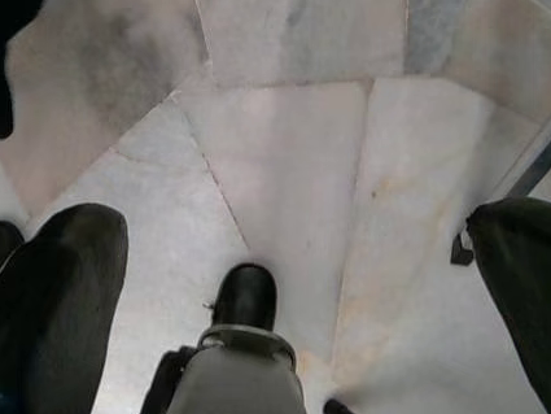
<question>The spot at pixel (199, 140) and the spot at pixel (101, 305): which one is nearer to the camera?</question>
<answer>spot at pixel (101, 305)</answer>
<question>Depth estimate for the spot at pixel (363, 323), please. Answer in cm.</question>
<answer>65.3</answer>
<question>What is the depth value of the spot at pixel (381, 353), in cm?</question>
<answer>65.9</answer>
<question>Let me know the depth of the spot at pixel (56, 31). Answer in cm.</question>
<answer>58.5</answer>
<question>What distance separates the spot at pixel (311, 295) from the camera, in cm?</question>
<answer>64.4</answer>
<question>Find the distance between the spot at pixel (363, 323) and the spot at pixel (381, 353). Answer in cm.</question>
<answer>4.3</answer>
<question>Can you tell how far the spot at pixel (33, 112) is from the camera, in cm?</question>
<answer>59.1</answer>
